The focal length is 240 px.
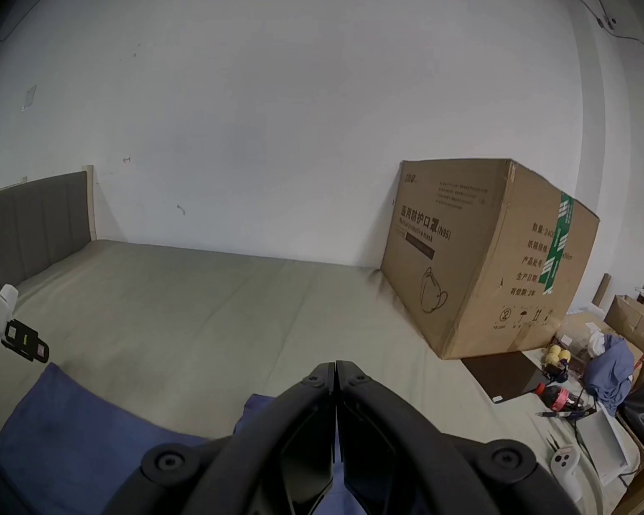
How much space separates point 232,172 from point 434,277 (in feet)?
2.765

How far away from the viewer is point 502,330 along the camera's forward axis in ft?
1.622

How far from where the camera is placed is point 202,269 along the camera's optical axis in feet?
2.614

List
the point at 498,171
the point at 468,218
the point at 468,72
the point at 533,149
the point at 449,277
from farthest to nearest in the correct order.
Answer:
the point at 533,149 > the point at 468,72 > the point at 449,277 > the point at 468,218 > the point at 498,171

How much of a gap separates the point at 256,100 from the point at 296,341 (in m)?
0.889

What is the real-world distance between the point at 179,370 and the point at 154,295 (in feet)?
1.037

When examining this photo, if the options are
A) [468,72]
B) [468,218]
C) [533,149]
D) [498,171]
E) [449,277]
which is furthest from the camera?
[533,149]

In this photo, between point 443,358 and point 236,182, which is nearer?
point 443,358

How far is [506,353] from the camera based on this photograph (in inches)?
20.93

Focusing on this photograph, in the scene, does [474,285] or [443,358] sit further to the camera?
[443,358]

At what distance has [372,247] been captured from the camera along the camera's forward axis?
105.5 cm

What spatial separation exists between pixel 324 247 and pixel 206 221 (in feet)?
1.749

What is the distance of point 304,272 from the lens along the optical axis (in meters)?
0.903

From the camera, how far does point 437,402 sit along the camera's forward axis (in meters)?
0.380

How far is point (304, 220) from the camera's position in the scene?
0.992 meters

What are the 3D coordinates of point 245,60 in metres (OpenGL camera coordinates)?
(-0.333, 0.806, -0.729)

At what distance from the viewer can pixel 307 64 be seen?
2.487 ft

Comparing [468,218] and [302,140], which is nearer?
[468,218]

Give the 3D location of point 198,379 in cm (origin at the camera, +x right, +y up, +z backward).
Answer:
(-23.5, -22.5, -37.0)

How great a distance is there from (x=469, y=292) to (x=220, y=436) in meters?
0.561

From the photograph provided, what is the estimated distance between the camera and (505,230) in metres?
0.397

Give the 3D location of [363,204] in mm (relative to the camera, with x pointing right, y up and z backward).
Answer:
(176, 227, -984)

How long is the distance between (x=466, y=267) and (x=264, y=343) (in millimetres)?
495
